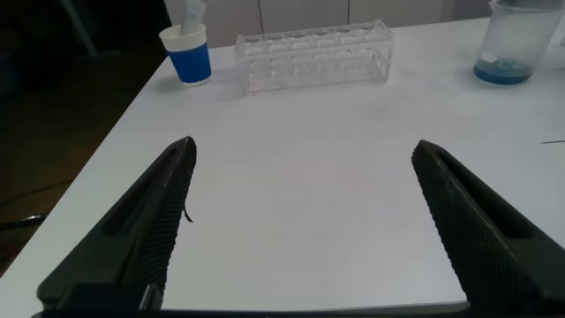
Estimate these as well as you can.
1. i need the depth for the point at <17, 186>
159 cm
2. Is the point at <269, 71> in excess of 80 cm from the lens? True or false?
false
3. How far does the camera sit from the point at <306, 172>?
32 cm
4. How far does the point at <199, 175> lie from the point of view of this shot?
34 cm
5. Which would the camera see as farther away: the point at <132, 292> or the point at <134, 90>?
the point at <134, 90>
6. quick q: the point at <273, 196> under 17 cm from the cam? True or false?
false
